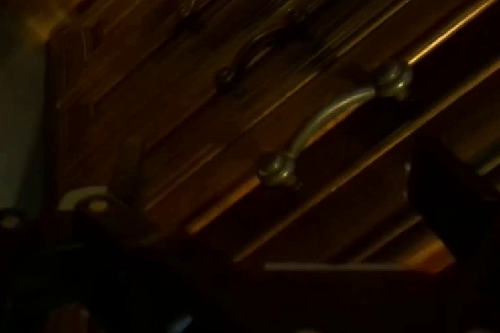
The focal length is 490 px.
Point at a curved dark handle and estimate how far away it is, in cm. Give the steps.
Location: (290, 32)
Endpoints: (216, 83), (305, 19)
Apparent span = √((305 − 216)² + (83 − 19)²) = 110 px
Real span ≈ 9.6 cm
Distance = focal length × real span / apparent span = 490 × 9.6 / 110 = 42.8 cm
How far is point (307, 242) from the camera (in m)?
0.280
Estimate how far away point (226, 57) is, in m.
0.476
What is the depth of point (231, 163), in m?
0.370
